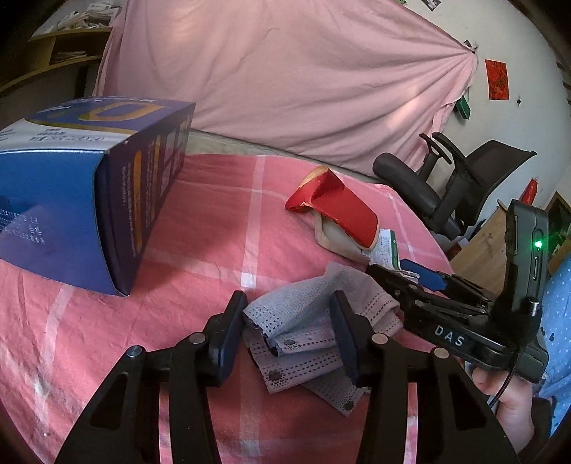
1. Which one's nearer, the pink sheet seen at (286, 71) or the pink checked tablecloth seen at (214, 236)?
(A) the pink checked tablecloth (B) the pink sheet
A
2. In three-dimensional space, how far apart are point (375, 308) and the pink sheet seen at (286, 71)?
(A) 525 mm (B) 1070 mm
B
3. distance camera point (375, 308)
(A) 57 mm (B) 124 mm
B
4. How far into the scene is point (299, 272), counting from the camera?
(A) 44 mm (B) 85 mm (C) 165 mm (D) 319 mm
C
